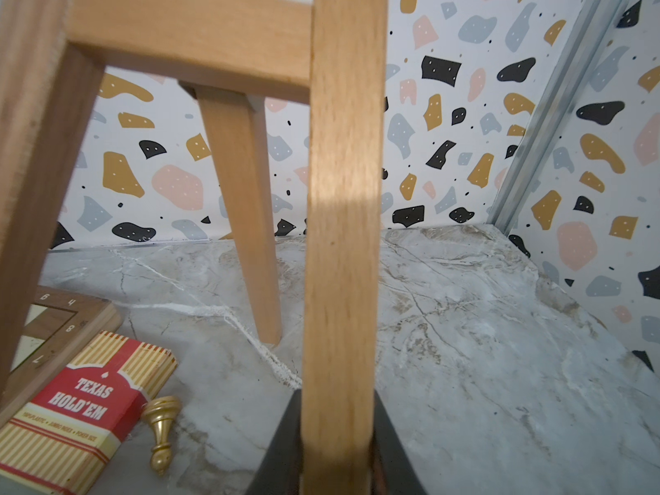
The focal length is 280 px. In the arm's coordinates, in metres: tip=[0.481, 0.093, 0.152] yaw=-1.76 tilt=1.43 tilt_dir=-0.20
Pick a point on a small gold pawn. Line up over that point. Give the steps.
Small gold pawn: at (160, 411)
Where the gripper would land: (336, 404)
Offset right in the image ≈ -0.116 m
Offset up in the image ≈ 0.046 m (measured parallel to the ground, though from here the point appears below the landing spot)
Image right, in the arm's axes = (cos(yaw), sin(yaw)) = (cos(-1.76), sin(-1.76)) = (-0.188, -0.982)
Image up, in the arm's axes = (-sin(yaw), cos(yaw)) = (0.982, -0.188)
Move = offset right * image right + offset up * image up = -0.116 * (-0.188, -0.982) + 0.046 * (0.982, -0.188) = (0.067, 0.105) m
Target = tip + move = (0.481, 0.093) + (0.067, 0.105) = (0.548, 0.198) m
Distance to move = sqrt(0.067^2 + 0.105^2) = 0.125 m
Lined up to begin with (within 0.02 m)? 0.125 >= 0.02, so no
